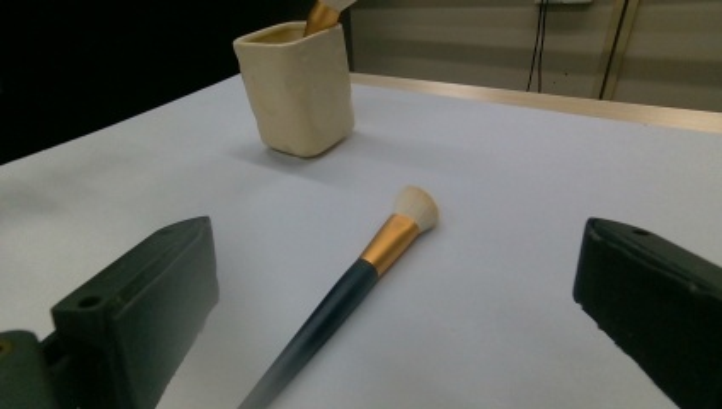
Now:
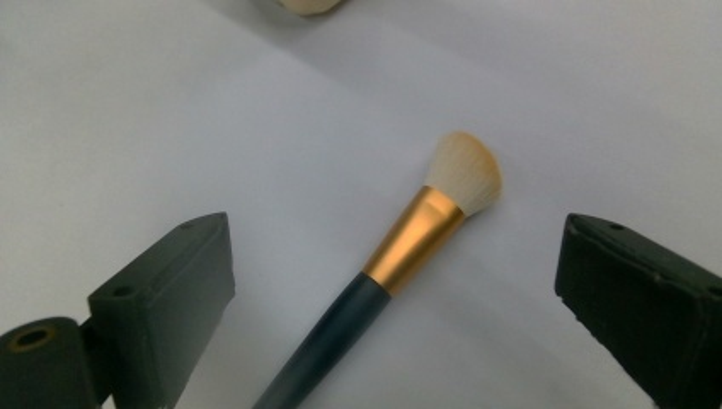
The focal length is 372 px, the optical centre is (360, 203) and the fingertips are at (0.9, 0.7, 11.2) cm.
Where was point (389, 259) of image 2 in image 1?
[375, 250]
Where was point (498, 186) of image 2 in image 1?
[436, 209]
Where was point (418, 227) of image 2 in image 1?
[391, 233]
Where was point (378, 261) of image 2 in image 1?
[368, 252]
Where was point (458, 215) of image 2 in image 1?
[415, 228]
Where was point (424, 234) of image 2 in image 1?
[396, 237]
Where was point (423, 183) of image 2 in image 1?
[390, 213]
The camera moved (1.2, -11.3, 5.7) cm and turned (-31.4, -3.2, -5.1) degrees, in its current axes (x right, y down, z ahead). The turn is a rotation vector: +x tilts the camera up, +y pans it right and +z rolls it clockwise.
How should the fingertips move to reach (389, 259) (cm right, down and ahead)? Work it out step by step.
Match in image 1: (375, 250)
Lens distortion: small
Corrected for the turn = (375, 250) rotated by (31.4, 3.2, 5.1) degrees = (404, 38)
Shift in y = 38 - 259 = -221 px
Pixels from centre = 38 - 203 = -165 px
Depth = (focal length · move down - pixels from centre · move ahead) / shift = (372 · (-11.3) - (-165) · 5.7) / (-221) = (-4203.6 - (-940.5)) / (-221) = -3263.1 / (-221) = 14.8 cm
Right of the camera = (x - centre x) · depth / focal length = (389 - 360) · 14.8 / 372 = 1.2 cm
Down from the camera = (y - centre y) · depth / focal length = (259 - 203) · 14.8 / 372 = 2.2 cm
Offset = (right, down, depth) - fingertips = (1.2, 2.2, 14.8) - (0.9, 0.7, 11.2) = (0.3, 1.5, 3.6) cm
Between the fingers? no
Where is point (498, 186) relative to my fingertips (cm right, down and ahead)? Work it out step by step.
Match in image 1: (436, 209)
Lens distortion: small
Corrected for the turn = (436, 209) rotated by (31.4, 3.2, 5.1) degrees = (481, -8)
Shift in y = -8 - 186 = -194 px
Pixels from centre = -8 - 203 = -211 px
Depth = (focal length · move down - pixels from centre · move ahead) / shift = (372 · (-11.3) - (-211) · 5.7) / (-194) = (-4203.6 - (-1202.7)) / (-194) = -3000.9 / (-194) = 15.5 cm
Right of the camera = (x - centre x) · depth / focal length = (498 - 360) · 15.5 / 372 = 5.8 cm
Down from the camera = (y - centre y) · depth / focal length = (186 - 203) · 15.5 / 372 = -0.7 cm
Offset = (right, down, depth) - fingertips = (5.8, -0.7, 15.5) - (0.9, 0.7, 11.2) = (4.9, -1.4, 4.3) cm
Between the fingers? no
